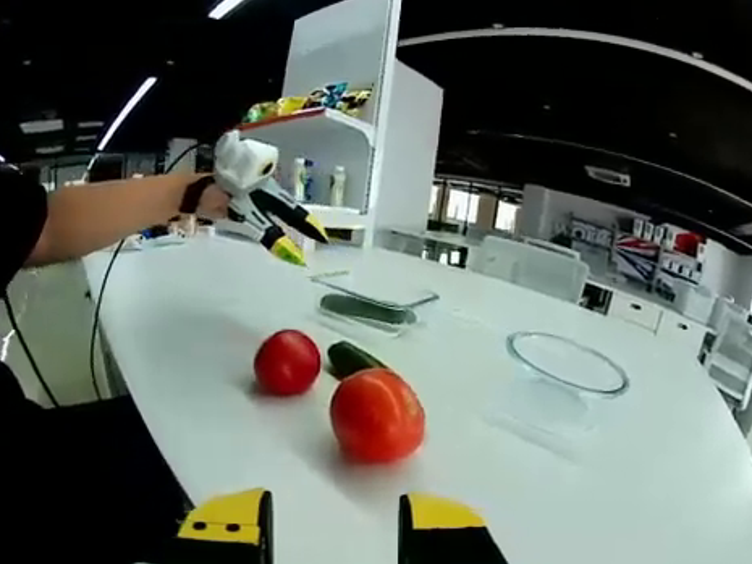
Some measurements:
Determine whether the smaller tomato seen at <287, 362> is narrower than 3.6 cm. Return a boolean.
False
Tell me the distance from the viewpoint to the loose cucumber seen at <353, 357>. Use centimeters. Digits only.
38.6
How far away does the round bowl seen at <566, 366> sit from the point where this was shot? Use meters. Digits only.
0.409
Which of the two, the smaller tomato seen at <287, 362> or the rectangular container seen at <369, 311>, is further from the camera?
rectangular container
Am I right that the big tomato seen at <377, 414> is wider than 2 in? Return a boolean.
True
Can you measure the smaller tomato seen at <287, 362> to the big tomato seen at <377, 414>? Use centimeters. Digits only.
12.8
